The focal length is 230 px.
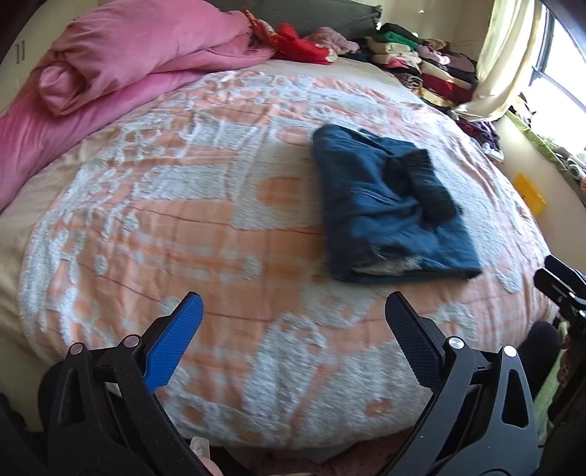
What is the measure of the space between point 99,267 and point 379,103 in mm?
676

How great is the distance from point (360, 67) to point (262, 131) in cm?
123.1

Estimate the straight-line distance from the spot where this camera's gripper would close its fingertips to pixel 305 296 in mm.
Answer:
39

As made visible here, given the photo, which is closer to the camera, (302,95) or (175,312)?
(175,312)

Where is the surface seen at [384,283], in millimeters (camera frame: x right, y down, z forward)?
(81, 44, 183)

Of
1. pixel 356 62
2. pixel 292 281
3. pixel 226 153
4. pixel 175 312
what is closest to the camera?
pixel 175 312

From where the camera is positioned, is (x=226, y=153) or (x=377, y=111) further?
(x=377, y=111)

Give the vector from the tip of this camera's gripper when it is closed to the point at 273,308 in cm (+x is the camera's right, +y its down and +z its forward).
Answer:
(-1.3, 2.0, 2.7)

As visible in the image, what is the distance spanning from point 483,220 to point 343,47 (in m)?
1.624

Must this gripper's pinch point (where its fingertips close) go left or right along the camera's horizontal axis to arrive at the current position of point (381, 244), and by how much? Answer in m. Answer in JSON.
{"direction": "right", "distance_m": 0.060}

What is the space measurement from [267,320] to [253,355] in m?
0.028

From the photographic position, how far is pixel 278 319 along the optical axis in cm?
15.5

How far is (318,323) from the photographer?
15.8 centimetres

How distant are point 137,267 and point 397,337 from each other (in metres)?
0.188

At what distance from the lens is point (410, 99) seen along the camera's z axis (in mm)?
697

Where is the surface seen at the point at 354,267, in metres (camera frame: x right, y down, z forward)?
(0.046, 0.025, 0.160)

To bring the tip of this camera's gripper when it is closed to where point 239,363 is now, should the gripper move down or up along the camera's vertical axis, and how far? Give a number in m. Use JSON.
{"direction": "down", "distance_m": 0.055}

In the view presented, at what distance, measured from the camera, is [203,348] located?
13.5cm

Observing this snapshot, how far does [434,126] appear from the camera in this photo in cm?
50.2

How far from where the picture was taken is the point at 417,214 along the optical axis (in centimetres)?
17.0

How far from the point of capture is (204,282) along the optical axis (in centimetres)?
15.9

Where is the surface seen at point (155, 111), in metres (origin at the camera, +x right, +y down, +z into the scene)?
(-0.254, -0.228, 0.318)

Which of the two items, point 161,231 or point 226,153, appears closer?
point 161,231

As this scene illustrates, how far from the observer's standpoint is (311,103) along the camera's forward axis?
36.7cm

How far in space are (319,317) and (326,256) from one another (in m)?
0.051

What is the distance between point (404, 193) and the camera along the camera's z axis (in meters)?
0.196

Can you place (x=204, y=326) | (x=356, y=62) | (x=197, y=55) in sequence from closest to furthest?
(x=204, y=326), (x=197, y=55), (x=356, y=62)
